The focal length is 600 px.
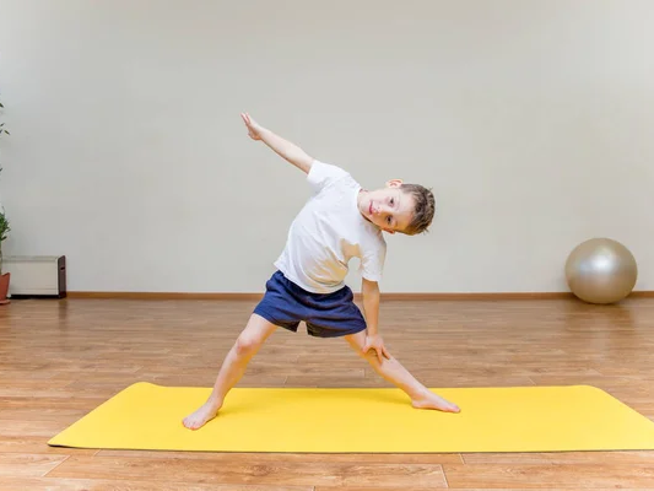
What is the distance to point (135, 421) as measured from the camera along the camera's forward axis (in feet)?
6.64

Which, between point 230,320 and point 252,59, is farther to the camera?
point 252,59

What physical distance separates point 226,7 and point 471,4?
2.14 metres

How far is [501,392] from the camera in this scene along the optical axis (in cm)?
235

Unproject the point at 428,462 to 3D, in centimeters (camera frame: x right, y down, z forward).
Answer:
(29, 61, 170)

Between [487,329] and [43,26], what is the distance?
466 centimetres

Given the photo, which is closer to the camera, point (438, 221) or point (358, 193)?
point (358, 193)

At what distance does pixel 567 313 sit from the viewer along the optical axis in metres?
4.40

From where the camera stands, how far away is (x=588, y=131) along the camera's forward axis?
5.21m

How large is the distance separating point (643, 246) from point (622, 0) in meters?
2.11

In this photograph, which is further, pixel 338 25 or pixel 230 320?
pixel 338 25

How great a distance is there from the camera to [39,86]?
549cm

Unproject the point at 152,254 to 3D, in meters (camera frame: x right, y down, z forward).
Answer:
(-1.56, 0.08, 5.43)

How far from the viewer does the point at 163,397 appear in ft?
7.53

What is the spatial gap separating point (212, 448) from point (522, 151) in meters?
4.24

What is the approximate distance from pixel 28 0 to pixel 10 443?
487 centimetres

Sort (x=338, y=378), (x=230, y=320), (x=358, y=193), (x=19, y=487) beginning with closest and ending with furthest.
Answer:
(x=19, y=487)
(x=358, y=193)
(x=338, y=378)
(x=230, y=320)

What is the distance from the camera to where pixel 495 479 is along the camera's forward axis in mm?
1582

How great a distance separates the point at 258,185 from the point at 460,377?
315 cm

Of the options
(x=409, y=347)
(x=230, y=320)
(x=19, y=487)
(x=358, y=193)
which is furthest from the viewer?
(x=230, y=320)

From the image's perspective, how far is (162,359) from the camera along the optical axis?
3020 mm

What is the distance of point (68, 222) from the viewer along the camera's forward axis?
5.50 metres

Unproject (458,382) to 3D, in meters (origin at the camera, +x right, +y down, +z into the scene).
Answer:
(0.56, 0.58, 2.56)
